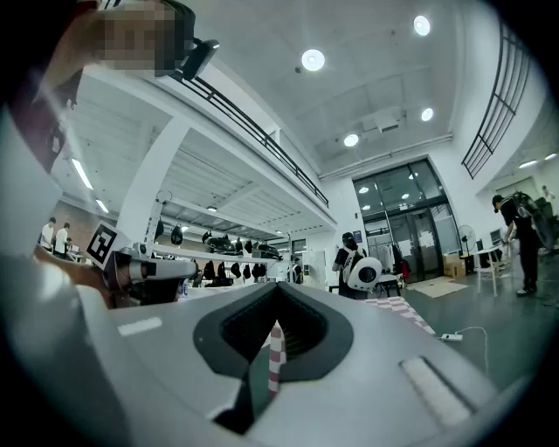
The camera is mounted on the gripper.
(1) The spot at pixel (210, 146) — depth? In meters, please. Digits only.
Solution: 1.42
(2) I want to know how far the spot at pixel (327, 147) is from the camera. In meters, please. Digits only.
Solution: 4.81
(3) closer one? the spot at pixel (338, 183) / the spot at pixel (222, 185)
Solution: spot at pixel (222, 185)
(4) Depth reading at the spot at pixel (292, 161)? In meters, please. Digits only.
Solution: 3.37
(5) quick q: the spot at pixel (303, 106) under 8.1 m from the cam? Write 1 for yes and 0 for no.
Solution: 1
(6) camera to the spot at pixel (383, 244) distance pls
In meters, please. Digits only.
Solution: 3.78
